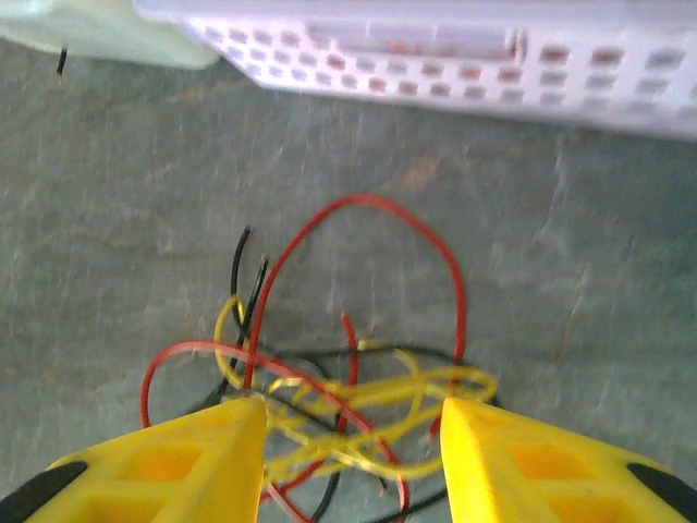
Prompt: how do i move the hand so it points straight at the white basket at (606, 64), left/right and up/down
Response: 7.7cm right, 6.9cm up

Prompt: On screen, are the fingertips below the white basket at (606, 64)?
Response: yes

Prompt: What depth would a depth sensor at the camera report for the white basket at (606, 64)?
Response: about 12.8cm

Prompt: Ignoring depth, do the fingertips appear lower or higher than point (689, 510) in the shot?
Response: higher

